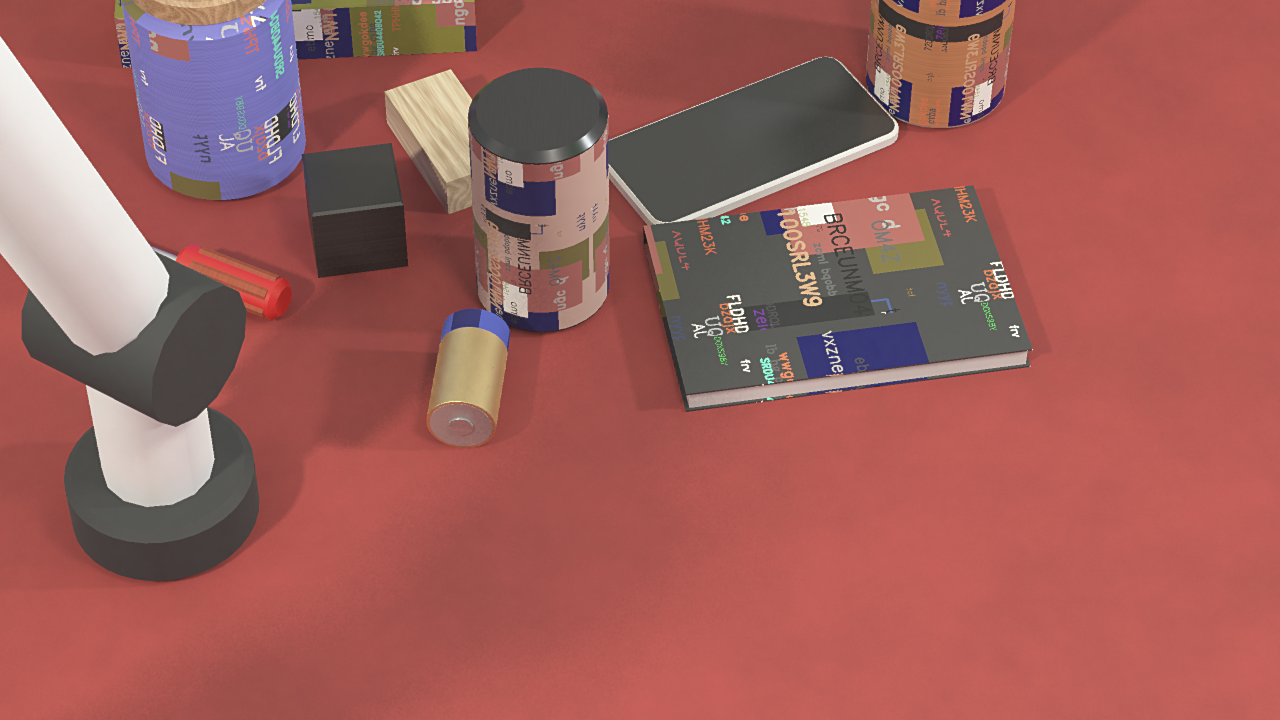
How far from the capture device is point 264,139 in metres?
1.56

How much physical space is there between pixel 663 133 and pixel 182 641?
0.39 m

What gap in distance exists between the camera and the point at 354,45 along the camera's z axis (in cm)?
165.1

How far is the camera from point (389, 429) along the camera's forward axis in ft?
4.84

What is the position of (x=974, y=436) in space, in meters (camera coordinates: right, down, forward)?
(0.160, 0.036, 1.474)

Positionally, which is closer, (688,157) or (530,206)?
(530,206)

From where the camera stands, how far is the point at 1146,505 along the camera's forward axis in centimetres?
144.5

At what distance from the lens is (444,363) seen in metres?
1.47

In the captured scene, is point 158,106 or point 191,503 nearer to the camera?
point 191,503

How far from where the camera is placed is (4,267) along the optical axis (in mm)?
1550

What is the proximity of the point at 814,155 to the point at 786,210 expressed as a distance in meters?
0.05

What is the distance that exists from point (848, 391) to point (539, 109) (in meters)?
0.20

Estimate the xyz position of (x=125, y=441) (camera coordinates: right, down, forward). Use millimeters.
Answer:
(-228, 36, 1367)

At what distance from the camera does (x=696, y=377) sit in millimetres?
1482

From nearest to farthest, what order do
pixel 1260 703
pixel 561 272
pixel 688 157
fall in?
pixel 1260 703 < pixel 561 272 < pixel 688 157

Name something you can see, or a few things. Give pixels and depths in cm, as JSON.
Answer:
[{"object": "block", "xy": [355, 210], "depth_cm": 151.5}, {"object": "can", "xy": [540, 198], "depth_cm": 144.8}]

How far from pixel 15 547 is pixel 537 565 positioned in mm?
241

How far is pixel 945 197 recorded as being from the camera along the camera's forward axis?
156.7cm
